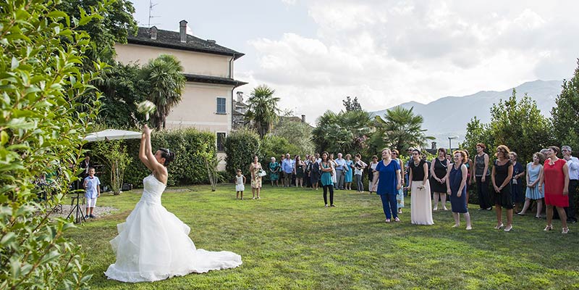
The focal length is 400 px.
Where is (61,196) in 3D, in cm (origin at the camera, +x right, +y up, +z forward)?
(-143, -32, 251)

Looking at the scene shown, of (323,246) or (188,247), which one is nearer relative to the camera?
(188,247)

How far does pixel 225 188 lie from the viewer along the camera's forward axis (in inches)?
928

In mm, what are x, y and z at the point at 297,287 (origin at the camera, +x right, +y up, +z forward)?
(117, -1992, 5609)

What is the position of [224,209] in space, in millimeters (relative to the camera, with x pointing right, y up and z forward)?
(-2255, -2230, 13789)

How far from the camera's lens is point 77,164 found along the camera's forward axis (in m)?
2.68

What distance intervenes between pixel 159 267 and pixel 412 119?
21.0 meters

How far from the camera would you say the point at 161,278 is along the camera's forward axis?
5945 millimetres

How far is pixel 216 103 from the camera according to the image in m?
36.3

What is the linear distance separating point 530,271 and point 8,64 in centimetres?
724

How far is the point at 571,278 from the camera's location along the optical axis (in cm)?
602

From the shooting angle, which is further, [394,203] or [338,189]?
[338,189]

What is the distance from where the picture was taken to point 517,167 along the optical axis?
13.0 metres

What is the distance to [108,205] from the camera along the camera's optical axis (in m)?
15.0

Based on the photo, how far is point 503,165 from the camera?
9.84m

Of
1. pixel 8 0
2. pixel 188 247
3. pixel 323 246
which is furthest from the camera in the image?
pixel 323 246

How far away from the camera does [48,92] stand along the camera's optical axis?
6.46 feet

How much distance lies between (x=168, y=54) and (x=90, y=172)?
2187 cm

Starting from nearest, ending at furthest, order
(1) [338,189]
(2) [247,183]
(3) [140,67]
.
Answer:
(1) [338,189]
(2) [247,183]
(3) [140,67]

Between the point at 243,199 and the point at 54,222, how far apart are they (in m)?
15.1

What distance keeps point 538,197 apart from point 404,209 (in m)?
4.04

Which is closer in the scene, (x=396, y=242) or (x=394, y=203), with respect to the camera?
(x=396, y=242)

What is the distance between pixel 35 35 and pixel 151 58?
33.8 m
